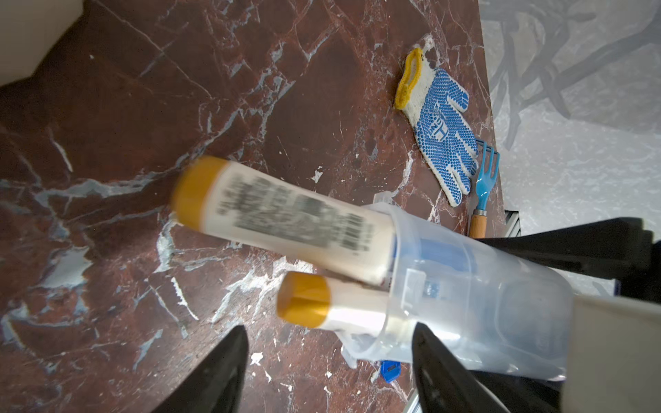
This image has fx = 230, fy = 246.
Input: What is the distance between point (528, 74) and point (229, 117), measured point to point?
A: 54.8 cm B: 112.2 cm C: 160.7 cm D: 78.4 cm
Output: A
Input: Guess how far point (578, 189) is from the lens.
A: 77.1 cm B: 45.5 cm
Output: B
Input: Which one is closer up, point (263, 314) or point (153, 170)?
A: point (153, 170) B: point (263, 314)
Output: A
